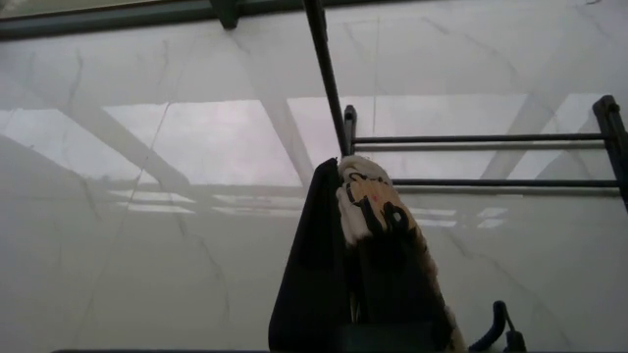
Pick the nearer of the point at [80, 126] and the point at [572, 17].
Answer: the point at [572, 17]
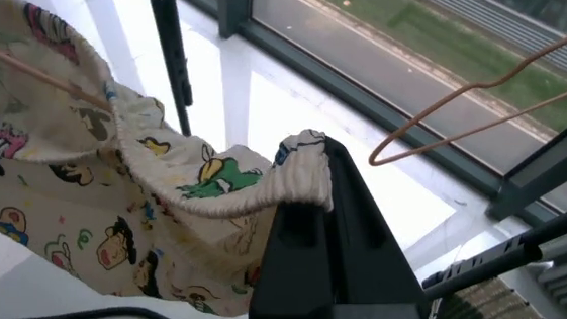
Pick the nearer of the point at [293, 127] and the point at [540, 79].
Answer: the point at [540, 79]
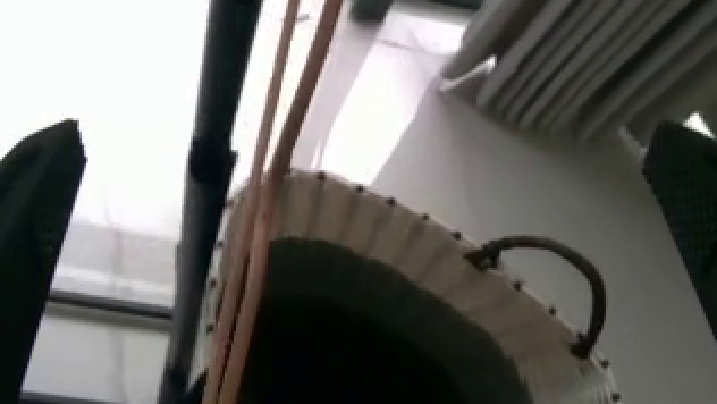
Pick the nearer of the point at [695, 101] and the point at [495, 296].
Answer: the point at [495, 296]
